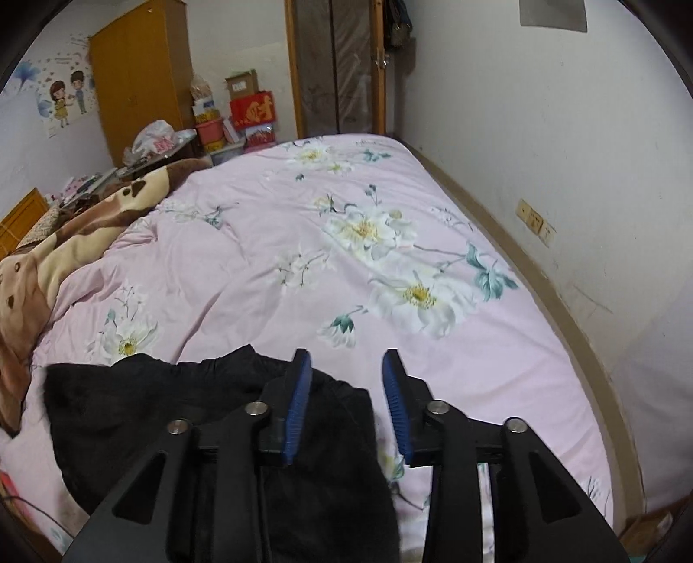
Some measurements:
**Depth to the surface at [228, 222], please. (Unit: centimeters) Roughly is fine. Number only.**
63

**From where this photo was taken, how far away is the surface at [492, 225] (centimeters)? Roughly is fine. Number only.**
131

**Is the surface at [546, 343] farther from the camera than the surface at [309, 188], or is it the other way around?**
surface at [309, 188]

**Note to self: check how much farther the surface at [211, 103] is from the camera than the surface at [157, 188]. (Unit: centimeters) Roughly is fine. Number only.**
102

